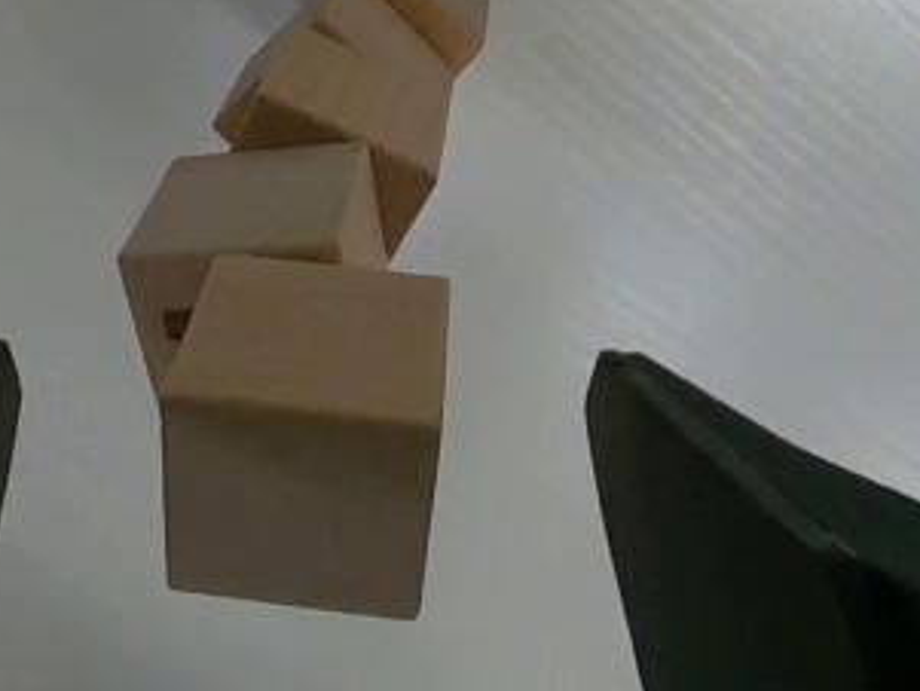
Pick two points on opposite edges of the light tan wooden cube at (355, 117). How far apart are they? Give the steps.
Physical span: about 3.3 cm
Endpoints: (261, 53), (438, 173)
Apparent span = sqrt((438 - 261)^2 + (173 - 53)^2) = 214 px
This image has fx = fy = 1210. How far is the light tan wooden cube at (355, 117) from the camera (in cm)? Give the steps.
Depth = focal length * physical span / apparent span = 1210 * 3.3 / 214 = 18.7 cm
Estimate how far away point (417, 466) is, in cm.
12.9
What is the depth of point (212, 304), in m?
0.14
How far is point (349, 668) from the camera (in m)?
0.36
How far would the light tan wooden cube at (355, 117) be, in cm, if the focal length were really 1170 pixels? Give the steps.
Depth = focal length * physical span / apparent span = 1170 * 3.3 / 214 = 18.0 cm
